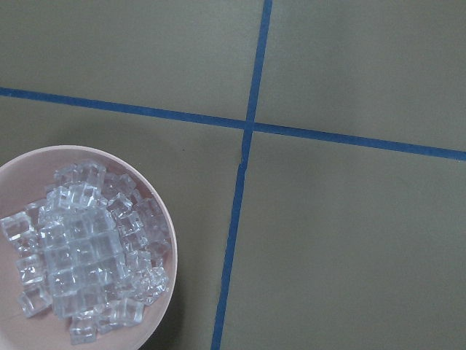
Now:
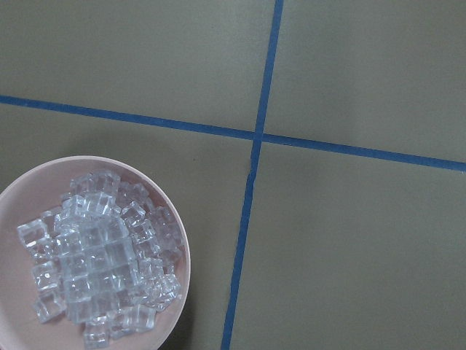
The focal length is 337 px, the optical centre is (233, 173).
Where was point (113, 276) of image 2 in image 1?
[100, 270]
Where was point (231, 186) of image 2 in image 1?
[221, 177]
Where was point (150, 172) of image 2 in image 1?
[138, 163]
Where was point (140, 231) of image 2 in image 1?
[127, 223]
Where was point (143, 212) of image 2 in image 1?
[129, 204]
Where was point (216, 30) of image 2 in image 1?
[205, 15]
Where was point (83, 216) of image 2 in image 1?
[67, 208]
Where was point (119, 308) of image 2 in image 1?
[107, 301]
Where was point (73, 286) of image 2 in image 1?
[58, 280]
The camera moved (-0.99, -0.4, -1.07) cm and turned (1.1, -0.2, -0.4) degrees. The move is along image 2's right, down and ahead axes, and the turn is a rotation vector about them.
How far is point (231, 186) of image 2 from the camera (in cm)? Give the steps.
Match in image 1: (221, 177)
Lens distortion: small
Corrected for the turn = (221, 177) rotated by (-1.1, 0.2, 0.4) degrees = (222, 183)
Shift in x = 222 - 231 = -9 px, too small to triangulate
Estimated depth ≈ 40.2 cm
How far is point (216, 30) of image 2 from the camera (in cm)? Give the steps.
Match in image 1: (205, 15)
Lens distortion: small
Corrected for the turn = (205, 15) rotated by (-1.1, 0.2, 0.4) degrees = (207, 23)
Shift in x = 207 - 216 = -9 px, too small to triangulate
Estimated depth ≈ 41.8 cm
